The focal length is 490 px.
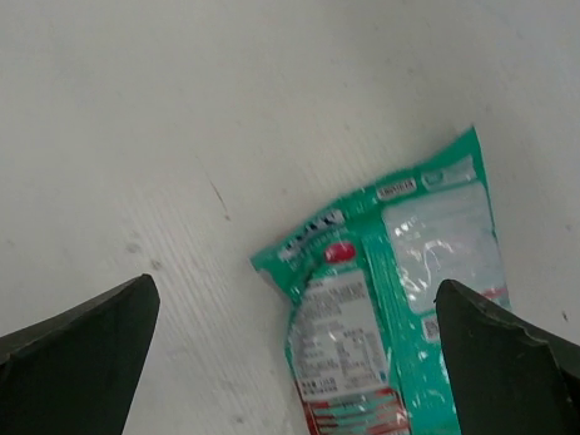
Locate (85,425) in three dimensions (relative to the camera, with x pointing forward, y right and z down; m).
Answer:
(0.106, -0.044, 0.045)

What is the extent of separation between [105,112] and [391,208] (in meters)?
0.16

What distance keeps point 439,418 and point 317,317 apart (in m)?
0.08

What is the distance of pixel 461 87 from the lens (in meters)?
0.27

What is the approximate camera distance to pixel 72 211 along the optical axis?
27.7 centimetres

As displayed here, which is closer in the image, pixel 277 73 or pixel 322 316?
pixel 322 316

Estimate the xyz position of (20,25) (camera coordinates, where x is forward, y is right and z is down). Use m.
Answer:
(0.277, -0.146, -0.104)

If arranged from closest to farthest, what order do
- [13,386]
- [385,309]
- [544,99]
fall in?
[13,386]
[385,309]
[544,99]

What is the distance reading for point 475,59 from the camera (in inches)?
10.64

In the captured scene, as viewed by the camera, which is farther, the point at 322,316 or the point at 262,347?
the point at 262,347

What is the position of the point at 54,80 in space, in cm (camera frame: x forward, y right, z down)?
(27.7, -12.9, -7.5)

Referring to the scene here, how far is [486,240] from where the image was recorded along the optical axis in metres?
0.25

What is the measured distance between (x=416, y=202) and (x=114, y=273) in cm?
16.9

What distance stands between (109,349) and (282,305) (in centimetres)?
16.2

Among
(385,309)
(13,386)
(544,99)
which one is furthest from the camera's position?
(544,99)

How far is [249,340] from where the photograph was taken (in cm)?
27.4

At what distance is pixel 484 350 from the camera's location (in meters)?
0.11

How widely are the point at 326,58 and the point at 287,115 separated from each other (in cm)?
3.8

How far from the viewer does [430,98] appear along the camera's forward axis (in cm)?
27.1

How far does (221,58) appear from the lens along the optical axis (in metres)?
0.27

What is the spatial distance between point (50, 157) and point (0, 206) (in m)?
0.04

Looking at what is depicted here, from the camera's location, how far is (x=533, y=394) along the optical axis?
83mm
